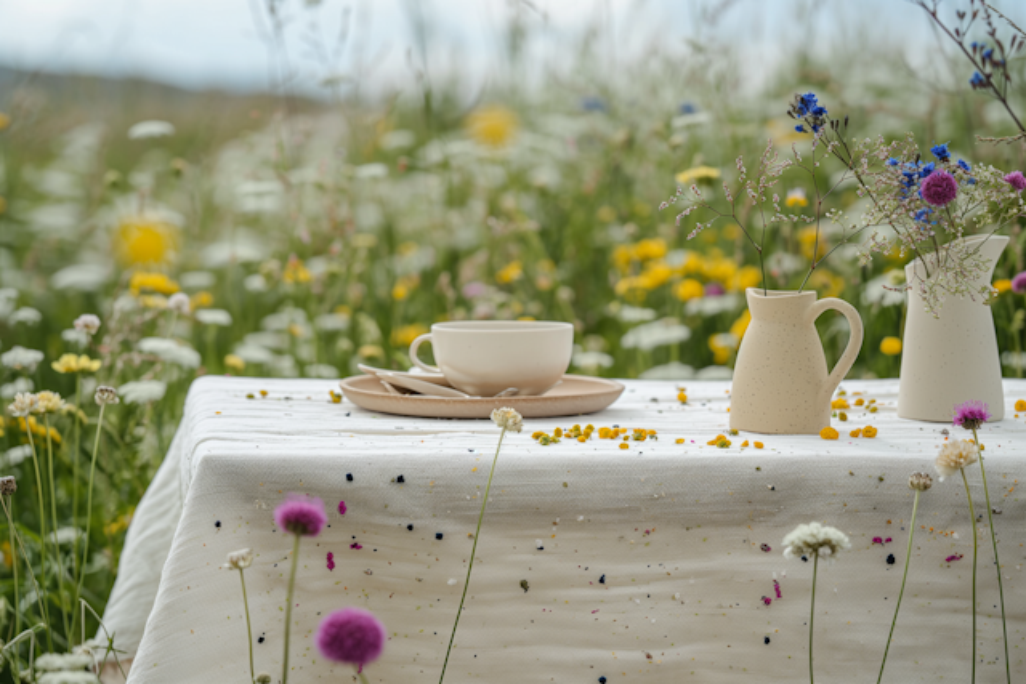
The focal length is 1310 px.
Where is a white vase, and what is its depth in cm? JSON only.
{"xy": [951, 348], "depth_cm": 93.9}
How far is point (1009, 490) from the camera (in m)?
0.81
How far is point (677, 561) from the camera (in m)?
0.81
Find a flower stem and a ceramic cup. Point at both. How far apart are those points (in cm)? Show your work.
Flower stem: pixel (88, 510), depth ≈ 100.6 cm
Ceramic cup: pixel (499, 354), depth ≈ 97.1 cm
Gap in the image plane ≈ 33.6 cm
Depth gap = 100.6 − 97.1 = 3.5 cm
Distance = √(gap in the image plane² + depth gap²) = √(33.6² + 3.5²) = 33.8 cm
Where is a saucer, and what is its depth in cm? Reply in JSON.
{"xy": [483, 407], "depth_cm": 95.5}
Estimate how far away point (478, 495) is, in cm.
80.4
